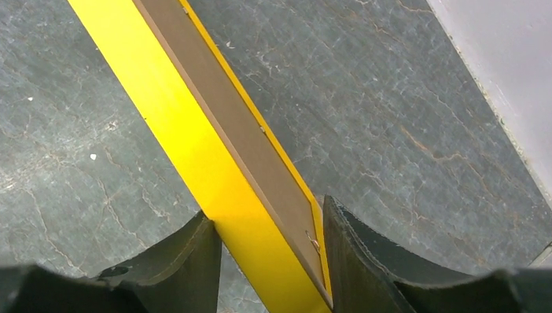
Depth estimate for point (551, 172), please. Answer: 545 millimeters
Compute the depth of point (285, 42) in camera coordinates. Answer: 487 millimeters
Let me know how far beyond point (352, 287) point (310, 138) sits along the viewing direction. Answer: 385 millimeters
